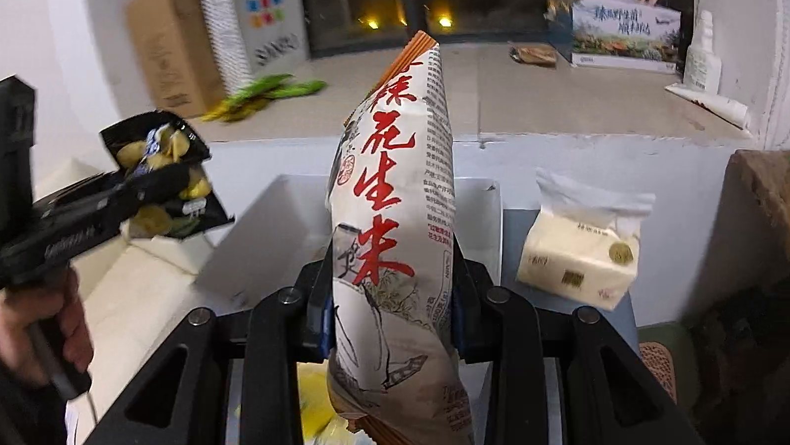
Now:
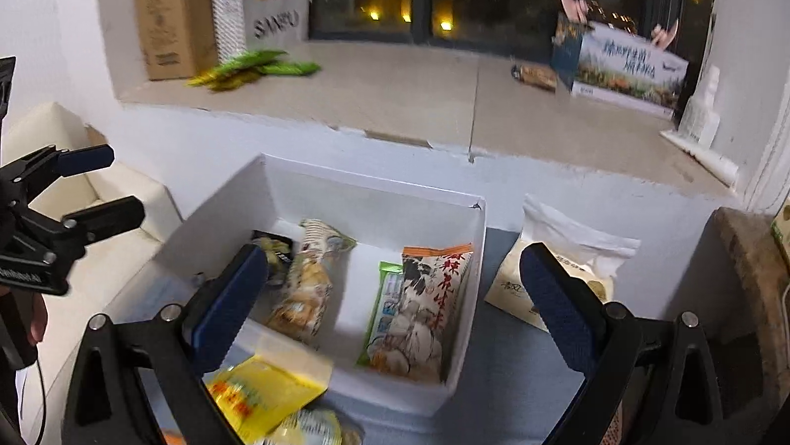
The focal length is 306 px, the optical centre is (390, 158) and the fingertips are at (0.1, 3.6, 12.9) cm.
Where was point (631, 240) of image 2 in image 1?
[644, 195]
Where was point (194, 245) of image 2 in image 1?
[231, 267]
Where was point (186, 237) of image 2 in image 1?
[221, 261]
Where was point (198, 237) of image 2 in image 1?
[233, 259]
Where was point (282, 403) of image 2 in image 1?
[326, 404]
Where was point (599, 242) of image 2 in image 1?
[614, 202]
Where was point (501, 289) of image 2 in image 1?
[529, 265]
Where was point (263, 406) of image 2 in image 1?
[312, 406]
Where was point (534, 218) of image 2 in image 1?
[548, 190]
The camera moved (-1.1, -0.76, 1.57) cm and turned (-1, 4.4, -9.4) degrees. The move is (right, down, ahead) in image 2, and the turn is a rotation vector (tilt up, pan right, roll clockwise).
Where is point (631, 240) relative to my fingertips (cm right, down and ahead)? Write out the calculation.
Same point in image 1: (644, 195)
Lens distortion: noticeable, but triangulation still works here
Without the rotation = (644, 195) rotated by (1, -4.4, 9.4) degrees = (598, 224)
Disparity in x = 598 - 631 = -33 px
Pixels from centre = 598 - 390 = 208 px
Depth = (focal length * move right - pixels from centre * move ahead) / disparity = (306 * (-1.1) - 208 * 1.57) / (-33) = (-336.6 - 326.56) / (-33) = -663.16 / (-33) = 20.1 cm
Right of the camera ≈ 21.3 cm
Down from the camera ≈ 7.2 cm
From the fingertips = (right, down, depth) - fingertips = (21.3, 7.2, 20.1) - (0.1, 3.6, 12.9) = (21.2, 3.6, 7.2) cm
Between the fingers? no
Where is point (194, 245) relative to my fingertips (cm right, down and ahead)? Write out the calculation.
Same point in image 1: (231, 267)
Lens distortion: too large to triangulate
Estimated depth ≈ 27.3 cm
Right of the camera ≈ -21.2 cm
Down from the camera ≈ 9.4 cm
From the fingertips = (right, down, depth) - fingertips = (-21.2, 9.4, 27.3) - (0.1, 3.6, 12.9) = (-21.3, 5.8, 14.4) cm
Between the fingers? no
